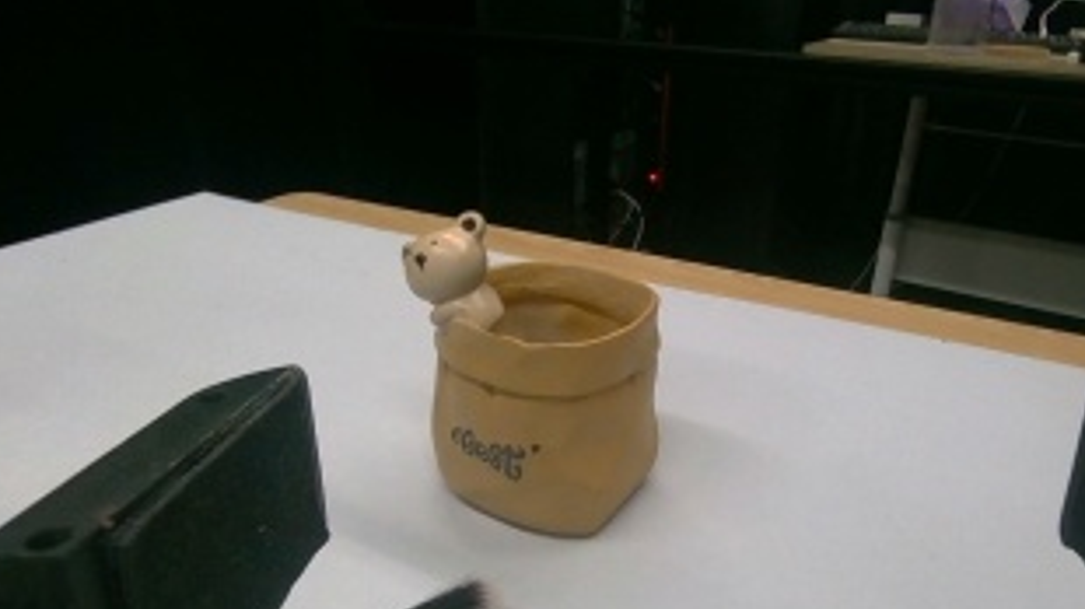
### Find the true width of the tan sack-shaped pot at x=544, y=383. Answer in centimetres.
About 7.6 centimetres across.

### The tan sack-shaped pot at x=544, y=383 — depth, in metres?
Roughly 0.238 metres.

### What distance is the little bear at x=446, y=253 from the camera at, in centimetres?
Its depth is about 24.2 centimetres.

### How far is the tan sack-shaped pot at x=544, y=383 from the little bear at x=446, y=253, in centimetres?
Around 5.2 centimetres, point to point.

